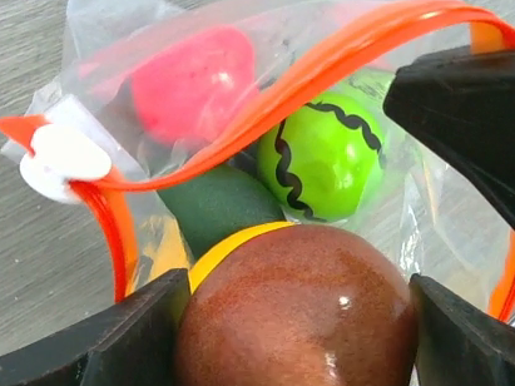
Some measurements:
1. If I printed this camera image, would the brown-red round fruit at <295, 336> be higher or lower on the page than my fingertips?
Lower.
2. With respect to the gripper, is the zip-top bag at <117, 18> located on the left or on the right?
Left.
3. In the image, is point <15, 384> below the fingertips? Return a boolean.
True.
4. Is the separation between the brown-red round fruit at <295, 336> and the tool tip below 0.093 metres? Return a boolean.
True
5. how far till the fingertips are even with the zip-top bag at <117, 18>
0.220 metres.
